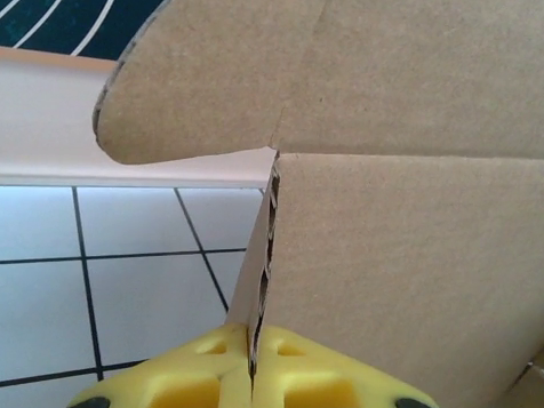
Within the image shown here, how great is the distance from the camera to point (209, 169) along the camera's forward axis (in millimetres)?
507

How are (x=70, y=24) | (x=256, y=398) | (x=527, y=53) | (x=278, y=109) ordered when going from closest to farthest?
(x=256, y=398)
(x=278, y=109)
(x=527, y=53)
(x=70, y=24)

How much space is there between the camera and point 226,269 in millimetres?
387

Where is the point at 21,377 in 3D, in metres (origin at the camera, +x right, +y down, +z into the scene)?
(-0.146, 0.101, 0.256)

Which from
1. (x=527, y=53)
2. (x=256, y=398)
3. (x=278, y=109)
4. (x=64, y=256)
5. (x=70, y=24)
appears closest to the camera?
(x=256, y=398)

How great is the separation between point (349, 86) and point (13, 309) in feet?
0.946

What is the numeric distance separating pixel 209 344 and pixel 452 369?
195 millimetres

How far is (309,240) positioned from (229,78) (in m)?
0.054

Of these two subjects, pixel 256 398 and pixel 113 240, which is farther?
pixel 113 240

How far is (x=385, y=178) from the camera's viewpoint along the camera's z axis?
11.8 centimetres

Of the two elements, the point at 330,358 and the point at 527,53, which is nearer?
the point at 330,358

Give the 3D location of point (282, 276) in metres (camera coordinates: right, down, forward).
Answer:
(0.003, 0.019, 0.120)

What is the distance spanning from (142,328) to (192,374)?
10.15 inches

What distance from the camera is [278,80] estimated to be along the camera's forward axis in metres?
0.082

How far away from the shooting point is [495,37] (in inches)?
4.17

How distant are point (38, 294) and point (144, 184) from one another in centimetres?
17.3

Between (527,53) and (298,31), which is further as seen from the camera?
(527,53)

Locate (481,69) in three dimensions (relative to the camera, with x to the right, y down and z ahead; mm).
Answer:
(50, -32, 110)

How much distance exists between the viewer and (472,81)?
0.367 feet

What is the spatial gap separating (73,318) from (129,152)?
10.43 inches

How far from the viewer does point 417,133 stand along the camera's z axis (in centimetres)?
11.3

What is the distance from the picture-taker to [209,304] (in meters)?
0.349

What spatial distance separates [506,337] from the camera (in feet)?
0.816
